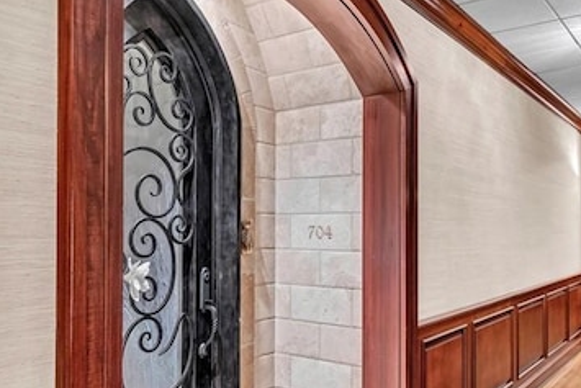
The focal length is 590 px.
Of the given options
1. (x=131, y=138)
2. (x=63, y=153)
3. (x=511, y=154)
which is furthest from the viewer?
(x=511, y=154)

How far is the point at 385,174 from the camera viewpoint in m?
2.95

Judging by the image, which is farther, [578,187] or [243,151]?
[578,187]

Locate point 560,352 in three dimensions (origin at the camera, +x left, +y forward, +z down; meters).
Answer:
(-2.61, 5.80, 1.55)

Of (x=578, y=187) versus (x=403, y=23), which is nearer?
(x=403, y=23)

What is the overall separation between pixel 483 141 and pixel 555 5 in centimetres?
96

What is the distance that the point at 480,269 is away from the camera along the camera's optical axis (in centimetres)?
397

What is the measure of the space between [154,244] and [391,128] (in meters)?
1.30

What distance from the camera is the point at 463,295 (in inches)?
145

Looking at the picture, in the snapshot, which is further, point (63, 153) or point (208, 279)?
point (208, 279)

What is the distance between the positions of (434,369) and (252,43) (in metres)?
2.02

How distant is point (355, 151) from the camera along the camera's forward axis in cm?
311

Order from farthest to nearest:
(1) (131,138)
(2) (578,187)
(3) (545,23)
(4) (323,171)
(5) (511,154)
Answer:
1. (2) (578,187)
2. (5) (511,154)
3. (3) (545,23)
4. (4) (323,171)
5. (1) (131,138)

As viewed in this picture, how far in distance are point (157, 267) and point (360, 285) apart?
1042mm

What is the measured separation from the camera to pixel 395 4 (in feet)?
9.95

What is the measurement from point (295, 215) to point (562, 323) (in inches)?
157

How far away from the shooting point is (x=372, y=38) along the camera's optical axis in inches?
107

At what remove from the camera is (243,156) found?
3.10m

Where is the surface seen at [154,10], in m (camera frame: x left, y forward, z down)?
(0.65, 2.78, -0.87)

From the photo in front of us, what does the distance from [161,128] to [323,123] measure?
0.90 meters

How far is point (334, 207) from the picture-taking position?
3.17 meters

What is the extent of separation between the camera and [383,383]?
2909 mm

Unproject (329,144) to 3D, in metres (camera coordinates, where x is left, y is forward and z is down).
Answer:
(-0.21, 3.20, -0.26)
